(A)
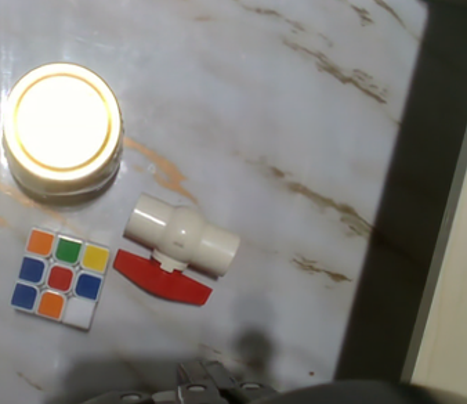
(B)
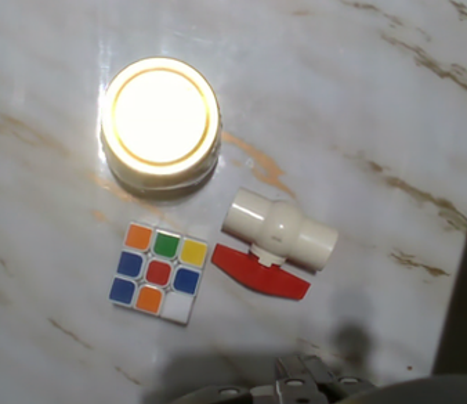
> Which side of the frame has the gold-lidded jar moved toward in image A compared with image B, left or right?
left
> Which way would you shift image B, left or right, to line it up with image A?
left
